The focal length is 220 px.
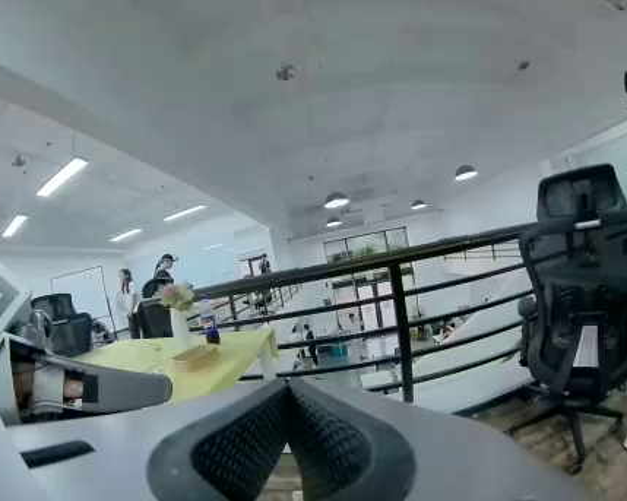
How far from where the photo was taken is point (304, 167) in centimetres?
482.7

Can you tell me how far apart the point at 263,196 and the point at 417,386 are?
412.5 cm

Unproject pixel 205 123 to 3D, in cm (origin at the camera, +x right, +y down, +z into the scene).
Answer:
(-118.0, -148.0, 216.6)

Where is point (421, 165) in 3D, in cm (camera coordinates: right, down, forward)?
(282.9, -221.9, 544.2)

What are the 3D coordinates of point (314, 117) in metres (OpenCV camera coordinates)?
(0.068, -2.273, 3.530)

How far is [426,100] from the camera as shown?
3415 millimetres

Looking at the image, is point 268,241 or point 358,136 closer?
point 358,136

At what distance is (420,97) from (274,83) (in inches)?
98.69

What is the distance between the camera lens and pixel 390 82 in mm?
3034

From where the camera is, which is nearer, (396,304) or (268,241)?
(396,304)

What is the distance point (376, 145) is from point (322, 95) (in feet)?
6.154

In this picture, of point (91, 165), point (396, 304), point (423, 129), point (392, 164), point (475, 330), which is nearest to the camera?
point (396, 304)

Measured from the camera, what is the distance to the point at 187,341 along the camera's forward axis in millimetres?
830

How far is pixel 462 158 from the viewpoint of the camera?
4871mm

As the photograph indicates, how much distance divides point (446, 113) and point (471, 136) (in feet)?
3.629

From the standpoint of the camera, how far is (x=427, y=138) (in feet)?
14.620

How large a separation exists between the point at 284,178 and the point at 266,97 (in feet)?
7.415

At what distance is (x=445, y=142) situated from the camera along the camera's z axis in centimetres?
455.4

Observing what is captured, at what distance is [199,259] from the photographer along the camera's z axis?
17.290 ft

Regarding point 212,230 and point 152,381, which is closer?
point 152,381

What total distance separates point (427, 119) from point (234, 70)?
3.602m

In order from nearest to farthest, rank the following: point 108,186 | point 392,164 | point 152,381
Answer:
point 152,381, point 108,186, point 392,164

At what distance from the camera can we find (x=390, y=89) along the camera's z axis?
10.425ft
